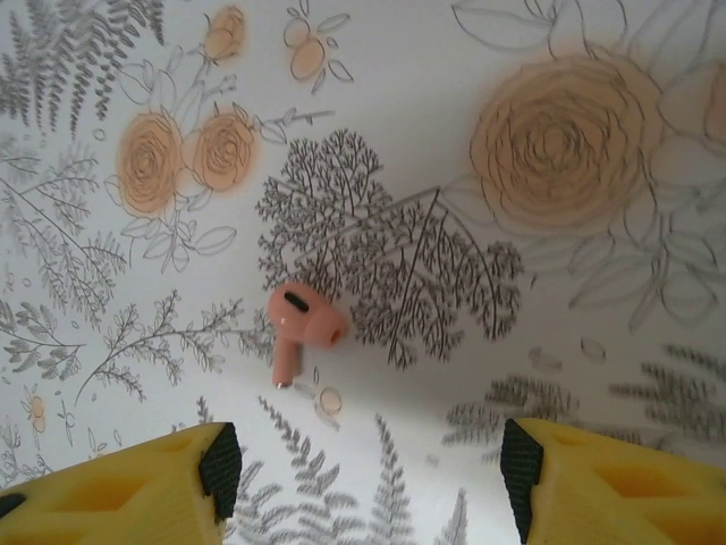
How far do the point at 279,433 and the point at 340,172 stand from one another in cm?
8.3

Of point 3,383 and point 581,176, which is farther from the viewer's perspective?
point 3,383

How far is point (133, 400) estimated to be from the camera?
0.18m

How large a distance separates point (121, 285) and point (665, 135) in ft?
0.61

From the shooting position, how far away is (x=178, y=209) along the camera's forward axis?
0.533 feet

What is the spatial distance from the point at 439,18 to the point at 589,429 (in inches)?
4.16

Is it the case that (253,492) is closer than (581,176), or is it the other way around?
(581,176)

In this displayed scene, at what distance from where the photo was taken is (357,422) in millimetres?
126

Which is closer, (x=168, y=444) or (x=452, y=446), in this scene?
(x=168, y=444)

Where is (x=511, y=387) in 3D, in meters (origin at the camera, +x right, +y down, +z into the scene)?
(0.034, 0.027, 0.105)

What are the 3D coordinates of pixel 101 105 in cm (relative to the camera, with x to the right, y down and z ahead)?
(-11.3, -7.1, 18.6)

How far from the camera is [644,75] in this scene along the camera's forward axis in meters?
0.09

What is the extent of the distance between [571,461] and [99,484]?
0.07m

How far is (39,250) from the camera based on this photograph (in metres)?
0.21

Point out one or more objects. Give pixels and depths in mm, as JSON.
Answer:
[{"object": "flowered table", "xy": [635, 375], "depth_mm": 93}]

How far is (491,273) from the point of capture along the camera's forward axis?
10.7cm

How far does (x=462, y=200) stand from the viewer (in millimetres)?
111

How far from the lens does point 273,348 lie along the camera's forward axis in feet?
0.46
